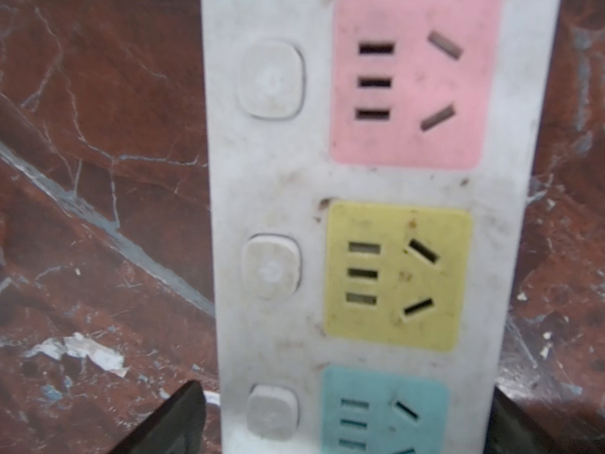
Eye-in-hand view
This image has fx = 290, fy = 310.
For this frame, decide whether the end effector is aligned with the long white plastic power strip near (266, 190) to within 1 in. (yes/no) No
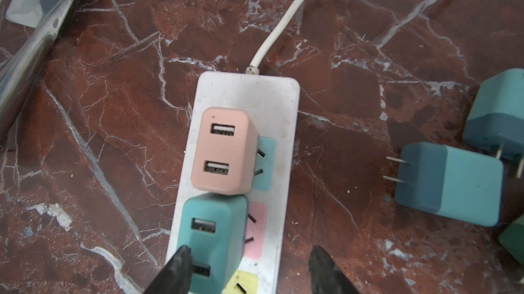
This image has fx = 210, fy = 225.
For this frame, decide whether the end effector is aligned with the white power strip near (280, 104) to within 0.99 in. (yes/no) No
